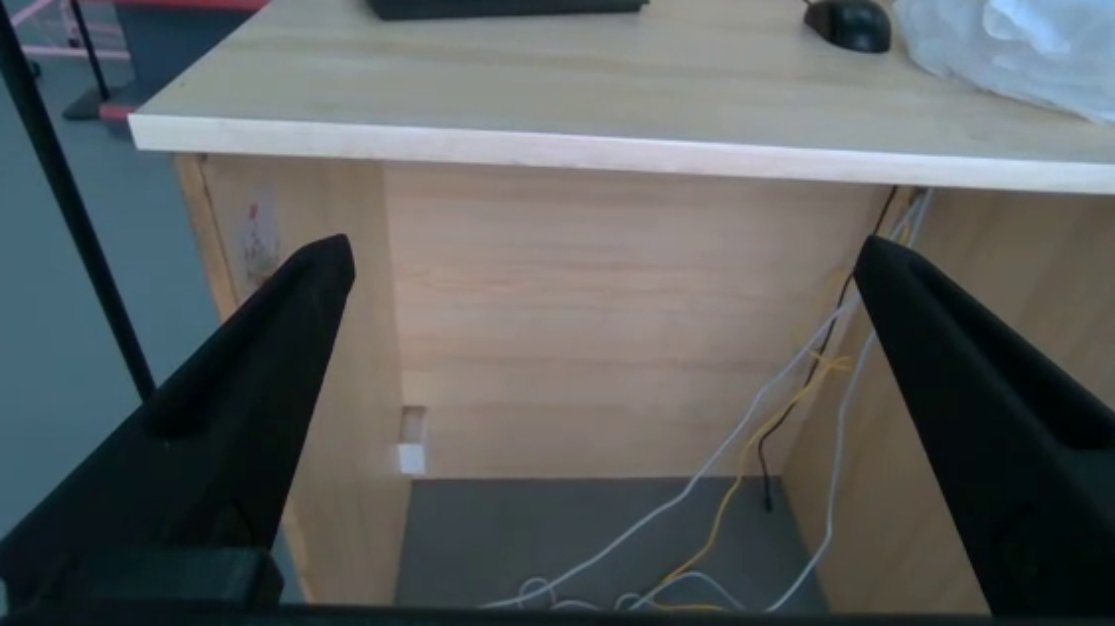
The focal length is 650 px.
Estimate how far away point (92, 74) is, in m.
2.350
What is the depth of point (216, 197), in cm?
36.6
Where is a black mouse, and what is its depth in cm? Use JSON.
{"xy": [846, 18], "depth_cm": 51.7}
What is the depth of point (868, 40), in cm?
51.0
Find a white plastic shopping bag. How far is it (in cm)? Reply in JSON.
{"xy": [1013, 28], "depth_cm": 39.4}
